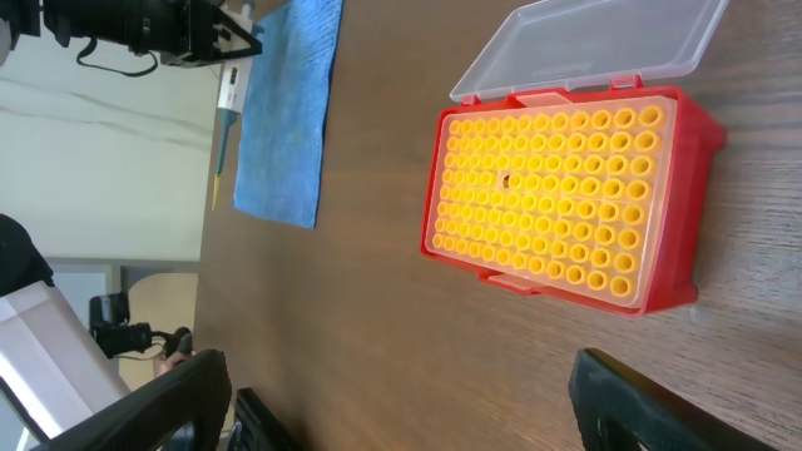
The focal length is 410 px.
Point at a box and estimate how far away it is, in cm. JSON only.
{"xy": [565, 199], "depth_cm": 17.4}
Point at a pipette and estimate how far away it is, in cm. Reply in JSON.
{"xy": [226, 93], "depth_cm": 54.8}
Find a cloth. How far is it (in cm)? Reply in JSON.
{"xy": [288, 113], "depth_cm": 55.0}
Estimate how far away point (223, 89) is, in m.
0.547
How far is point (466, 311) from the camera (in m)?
0.288
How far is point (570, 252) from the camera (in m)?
0.170
